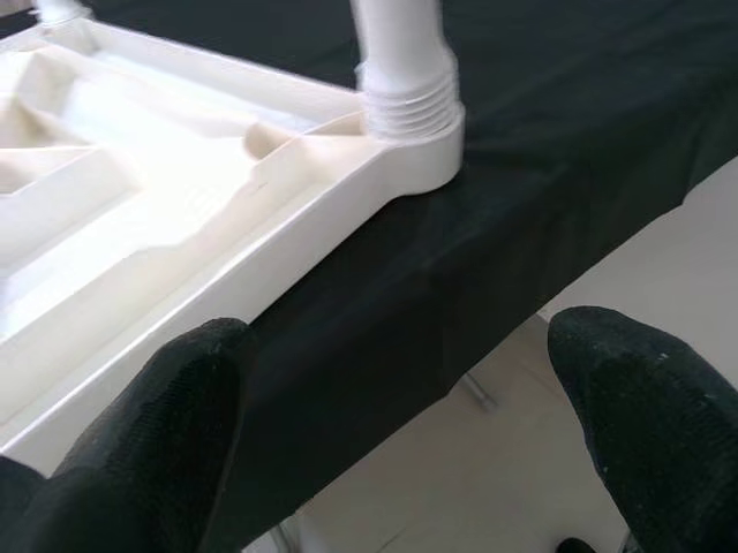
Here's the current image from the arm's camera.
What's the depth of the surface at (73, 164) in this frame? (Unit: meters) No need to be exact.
0.27 m
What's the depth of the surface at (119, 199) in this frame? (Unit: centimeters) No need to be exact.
29 cm
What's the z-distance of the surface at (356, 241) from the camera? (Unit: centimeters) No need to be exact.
25 cm
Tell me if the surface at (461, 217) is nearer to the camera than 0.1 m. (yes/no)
No
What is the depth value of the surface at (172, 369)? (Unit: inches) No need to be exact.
3 in
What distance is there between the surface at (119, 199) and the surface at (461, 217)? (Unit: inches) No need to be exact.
8 in
